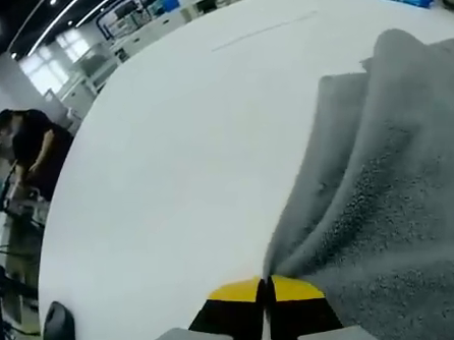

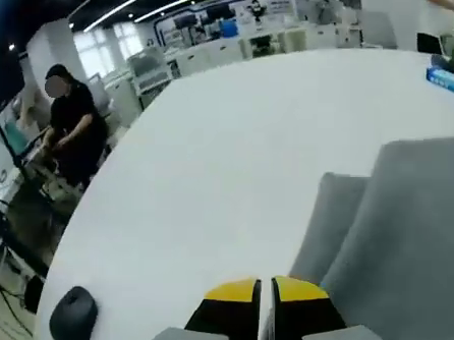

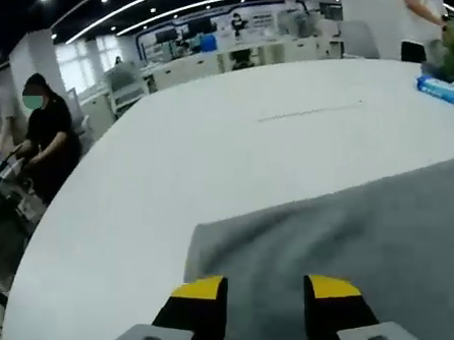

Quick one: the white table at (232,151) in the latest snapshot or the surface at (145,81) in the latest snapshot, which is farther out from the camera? The surface at (145,81) in the latest snapshot.
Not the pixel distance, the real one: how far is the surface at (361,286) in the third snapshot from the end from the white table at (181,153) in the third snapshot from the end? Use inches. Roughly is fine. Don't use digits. Eight inches.
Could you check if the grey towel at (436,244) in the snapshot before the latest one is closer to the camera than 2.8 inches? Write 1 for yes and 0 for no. 0
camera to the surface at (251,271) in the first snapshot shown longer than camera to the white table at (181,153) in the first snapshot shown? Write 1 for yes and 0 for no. 0
